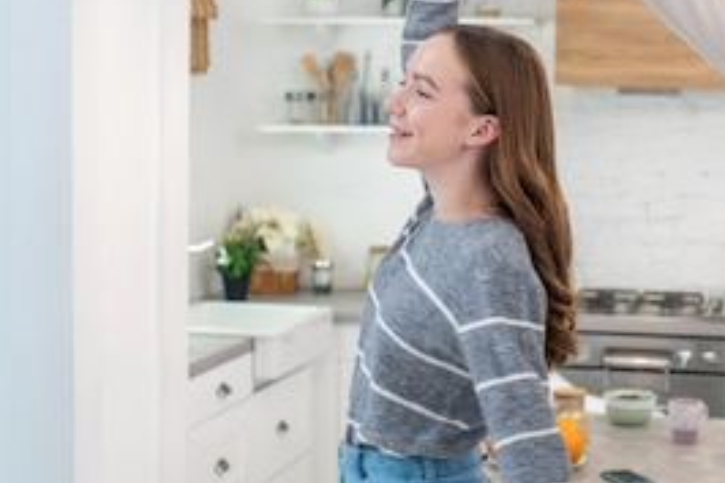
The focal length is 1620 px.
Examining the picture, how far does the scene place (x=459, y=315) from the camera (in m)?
2.02

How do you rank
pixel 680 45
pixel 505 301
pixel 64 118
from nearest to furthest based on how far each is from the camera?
pixel 505 301, pixel 64 118, pixel 680 45

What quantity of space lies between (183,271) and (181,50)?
0.58 metres

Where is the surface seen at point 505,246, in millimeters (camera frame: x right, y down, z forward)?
(181, 7, 2040)

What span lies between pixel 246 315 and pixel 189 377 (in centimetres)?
108

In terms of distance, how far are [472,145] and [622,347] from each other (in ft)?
11.4

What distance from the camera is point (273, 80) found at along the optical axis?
6.44 m

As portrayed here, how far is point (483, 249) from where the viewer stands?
203 cm

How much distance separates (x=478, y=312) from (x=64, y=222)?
1.92m

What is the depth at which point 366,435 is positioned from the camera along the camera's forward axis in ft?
7.16

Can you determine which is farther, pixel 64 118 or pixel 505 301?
pixel 64 118

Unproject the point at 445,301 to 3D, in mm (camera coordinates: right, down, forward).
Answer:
(105, 76, 2044)

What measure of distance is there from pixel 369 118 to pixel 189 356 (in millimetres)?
1810

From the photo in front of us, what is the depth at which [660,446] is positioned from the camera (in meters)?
3.77

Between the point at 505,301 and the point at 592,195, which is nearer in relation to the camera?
the point at 505,301

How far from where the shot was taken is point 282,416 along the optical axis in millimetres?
5445

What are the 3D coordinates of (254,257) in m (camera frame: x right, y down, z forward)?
(-0.39, 0.06, 5.97)

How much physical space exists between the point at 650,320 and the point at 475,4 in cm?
149

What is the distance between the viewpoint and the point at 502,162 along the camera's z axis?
2.11m

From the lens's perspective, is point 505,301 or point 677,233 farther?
point 677,233

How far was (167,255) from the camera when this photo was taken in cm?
419

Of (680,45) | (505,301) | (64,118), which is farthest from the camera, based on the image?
(680,45)

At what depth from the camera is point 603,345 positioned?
5.53m
